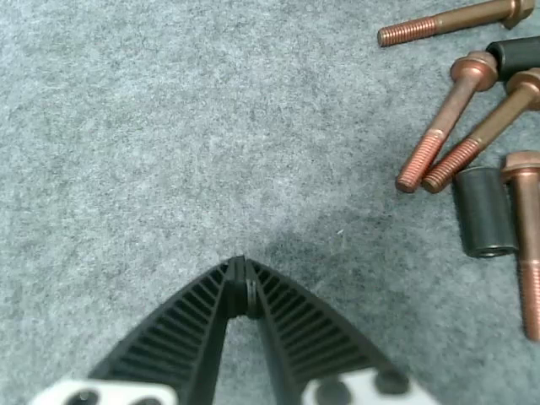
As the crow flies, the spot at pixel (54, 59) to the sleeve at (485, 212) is 231 mm.
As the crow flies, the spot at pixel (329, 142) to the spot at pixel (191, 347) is 121 mm.
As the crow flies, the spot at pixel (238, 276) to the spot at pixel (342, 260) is 58 mm.
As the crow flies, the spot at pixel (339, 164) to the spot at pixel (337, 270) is 50 mm.
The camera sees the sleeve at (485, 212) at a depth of 150 mm.
